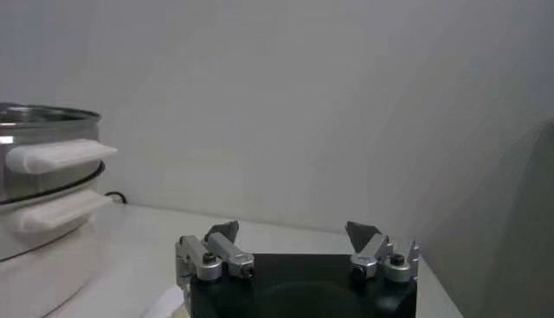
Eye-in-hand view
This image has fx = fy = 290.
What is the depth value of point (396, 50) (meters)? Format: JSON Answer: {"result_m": 0.509}
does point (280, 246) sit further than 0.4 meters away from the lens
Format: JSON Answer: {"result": true}
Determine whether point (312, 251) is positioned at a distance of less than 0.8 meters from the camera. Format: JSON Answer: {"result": true}
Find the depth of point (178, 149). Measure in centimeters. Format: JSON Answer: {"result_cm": 60.5}
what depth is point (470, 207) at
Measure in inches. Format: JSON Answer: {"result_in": 22.0}
